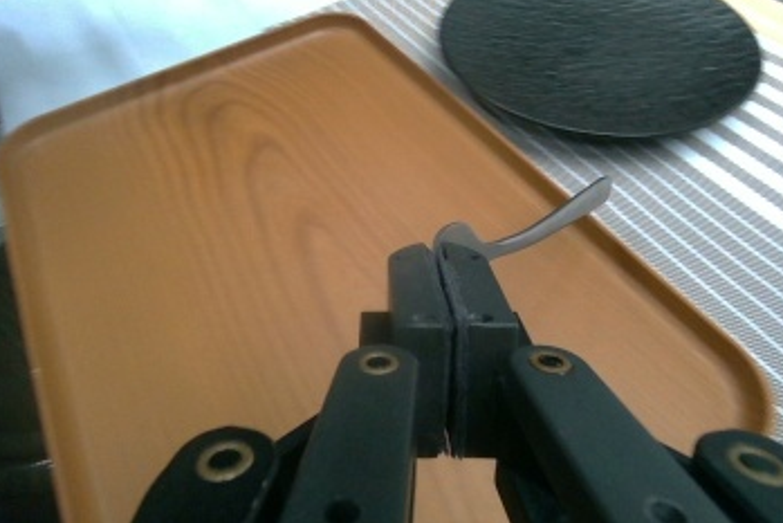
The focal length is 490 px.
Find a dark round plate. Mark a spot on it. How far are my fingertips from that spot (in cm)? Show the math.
Where the fingertips would meet: pixel (428, 286), depth: about 11.2 cm
Dark round plate: pixel (602, 61), depth: about 33.1 cm
Ahead = object depth - fingertip depth = 33.1 - 11.2 = 21.9 cm
Right of the fingertips: about 13.6 cm
Down from the fingertips: about -14.0 cm
Straight-line distance = sqrt(ahead^2 + right^2 + down^2) = sqrt(21.9^2 + 13.6^2 + (-14.0)^2) = 29.3 cm
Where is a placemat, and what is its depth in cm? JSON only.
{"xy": [734, 207], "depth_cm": 26.4}
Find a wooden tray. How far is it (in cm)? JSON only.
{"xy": [220, 191], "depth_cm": 28.6}
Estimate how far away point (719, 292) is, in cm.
23.7
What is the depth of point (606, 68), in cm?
32.6
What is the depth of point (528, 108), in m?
0.295
